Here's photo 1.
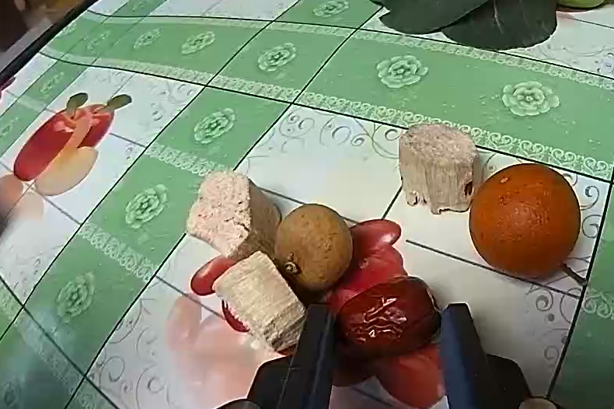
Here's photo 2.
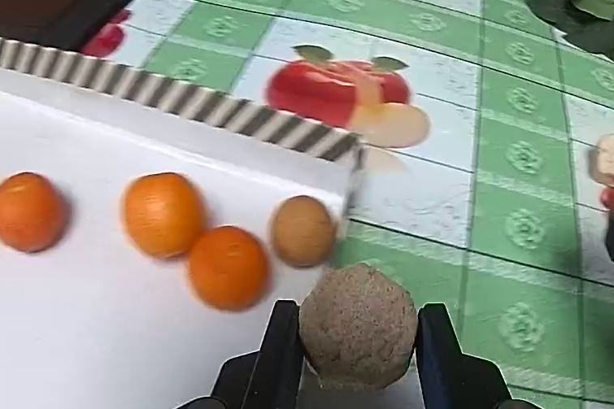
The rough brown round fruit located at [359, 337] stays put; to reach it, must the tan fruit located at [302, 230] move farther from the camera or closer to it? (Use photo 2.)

closer

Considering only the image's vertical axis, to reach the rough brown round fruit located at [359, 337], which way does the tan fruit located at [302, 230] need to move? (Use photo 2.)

down

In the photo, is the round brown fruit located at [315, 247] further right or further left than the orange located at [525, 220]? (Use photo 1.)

left

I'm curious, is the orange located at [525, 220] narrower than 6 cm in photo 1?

yes

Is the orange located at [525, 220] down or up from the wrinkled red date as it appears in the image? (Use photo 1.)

up

